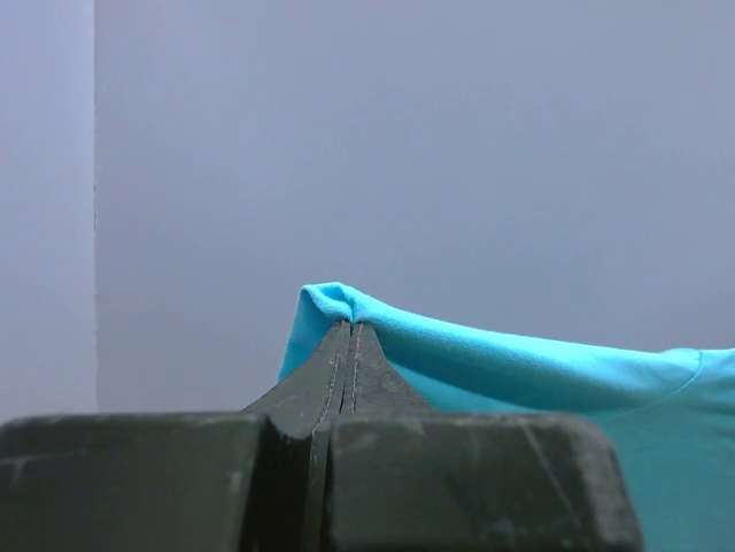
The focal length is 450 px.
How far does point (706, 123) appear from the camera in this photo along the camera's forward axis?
1.924 feet

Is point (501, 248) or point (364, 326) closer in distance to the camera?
point (364, 326)

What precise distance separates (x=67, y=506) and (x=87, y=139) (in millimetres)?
667

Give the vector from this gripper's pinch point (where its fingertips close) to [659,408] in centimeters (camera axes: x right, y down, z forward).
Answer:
(15.4, 4.8, 7.8)

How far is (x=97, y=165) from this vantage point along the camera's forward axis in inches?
23.11

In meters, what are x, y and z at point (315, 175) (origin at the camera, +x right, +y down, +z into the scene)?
(-0.077, -0.148, 0.622)

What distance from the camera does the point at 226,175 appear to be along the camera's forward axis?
2.003 feet

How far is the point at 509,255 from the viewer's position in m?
0.640

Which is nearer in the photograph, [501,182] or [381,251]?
[501,182]

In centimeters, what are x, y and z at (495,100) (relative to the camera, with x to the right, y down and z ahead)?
(16.1, -23.5, 57.7)

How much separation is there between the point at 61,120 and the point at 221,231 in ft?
0.729

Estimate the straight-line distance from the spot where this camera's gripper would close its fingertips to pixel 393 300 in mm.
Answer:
527

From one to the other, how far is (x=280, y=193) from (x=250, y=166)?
5.4cm

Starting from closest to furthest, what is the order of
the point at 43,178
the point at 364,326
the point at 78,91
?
the point at 364,326
the point at 43,178
the point at 78,91

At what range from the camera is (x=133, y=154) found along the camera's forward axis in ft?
1.935

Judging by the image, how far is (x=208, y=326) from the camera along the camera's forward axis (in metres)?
0.667

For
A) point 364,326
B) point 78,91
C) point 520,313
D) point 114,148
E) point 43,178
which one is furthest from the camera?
point 520,313

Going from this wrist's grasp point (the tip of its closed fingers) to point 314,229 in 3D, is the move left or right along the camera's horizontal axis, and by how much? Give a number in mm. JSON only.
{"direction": "left", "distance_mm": 75}

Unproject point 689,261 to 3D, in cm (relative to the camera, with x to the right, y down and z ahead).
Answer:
(46.3, -3.0, 64.6)

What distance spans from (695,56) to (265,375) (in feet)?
2.400

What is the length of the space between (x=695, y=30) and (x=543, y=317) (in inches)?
16.26

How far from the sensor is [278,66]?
57.6 cm

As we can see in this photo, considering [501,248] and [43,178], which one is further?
[501,248]

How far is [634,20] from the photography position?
0.552m

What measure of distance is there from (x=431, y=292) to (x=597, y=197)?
26.4 centimetres

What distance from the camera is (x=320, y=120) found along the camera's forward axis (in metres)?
0.602

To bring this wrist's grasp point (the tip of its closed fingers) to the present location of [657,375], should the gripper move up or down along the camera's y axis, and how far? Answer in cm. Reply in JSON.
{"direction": "down", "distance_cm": 2.9}
